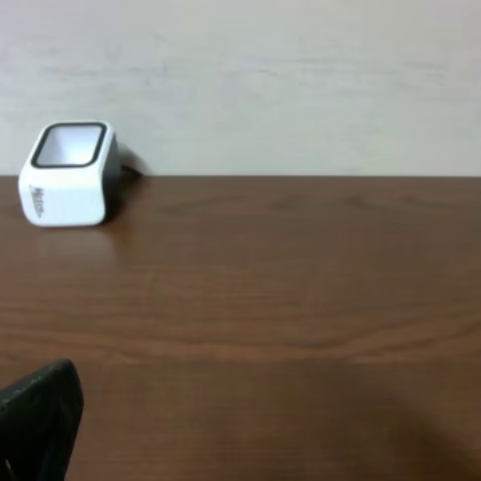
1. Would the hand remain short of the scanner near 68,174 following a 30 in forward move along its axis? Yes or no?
No
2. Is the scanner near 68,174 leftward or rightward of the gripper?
Left
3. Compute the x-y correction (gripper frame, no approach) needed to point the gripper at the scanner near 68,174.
9.5 in to the left, then 2.2 in down
